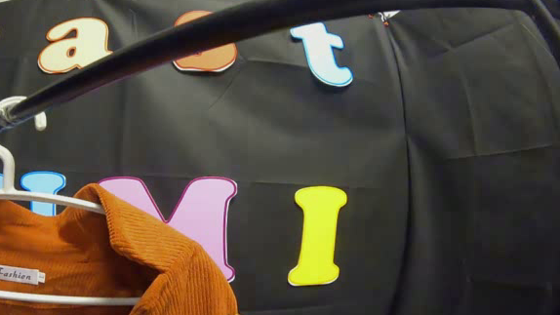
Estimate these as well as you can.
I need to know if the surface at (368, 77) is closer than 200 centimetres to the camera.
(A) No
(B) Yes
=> (B) Yes
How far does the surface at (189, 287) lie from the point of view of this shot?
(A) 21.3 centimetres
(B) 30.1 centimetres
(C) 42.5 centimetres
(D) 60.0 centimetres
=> (A) 21.3 centimetres
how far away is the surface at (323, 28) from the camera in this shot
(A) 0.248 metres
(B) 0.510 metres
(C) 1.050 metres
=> (C) 1.050 metres
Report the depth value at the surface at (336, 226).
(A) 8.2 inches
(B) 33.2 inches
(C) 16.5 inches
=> (B) 33.2 inches
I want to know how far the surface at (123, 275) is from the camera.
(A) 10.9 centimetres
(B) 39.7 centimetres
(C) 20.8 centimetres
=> (C) 20.8 centimetres
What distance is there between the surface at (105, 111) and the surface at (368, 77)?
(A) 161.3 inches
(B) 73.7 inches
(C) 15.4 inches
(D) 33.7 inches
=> (D) 33.7 inches
